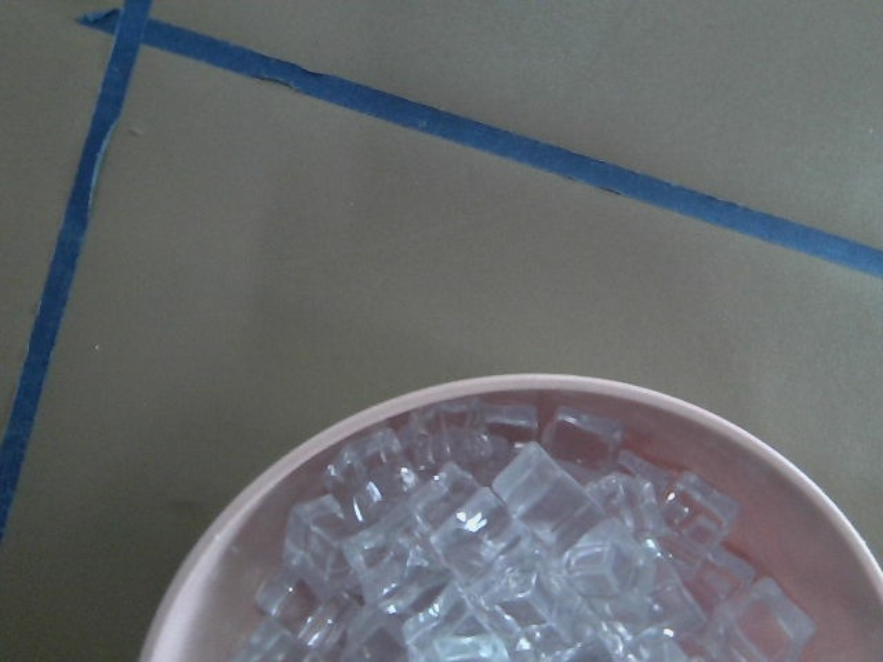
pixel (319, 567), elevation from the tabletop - 5 cm.
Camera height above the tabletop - 25 cm.
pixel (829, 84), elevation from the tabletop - 0 cm.
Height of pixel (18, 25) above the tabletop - 0 cm.
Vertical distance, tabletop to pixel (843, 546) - 10 cm.
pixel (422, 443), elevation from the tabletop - 5 cm.
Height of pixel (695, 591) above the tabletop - 6 cm.
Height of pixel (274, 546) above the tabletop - 5 cm.
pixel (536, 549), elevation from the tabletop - 7 cm.
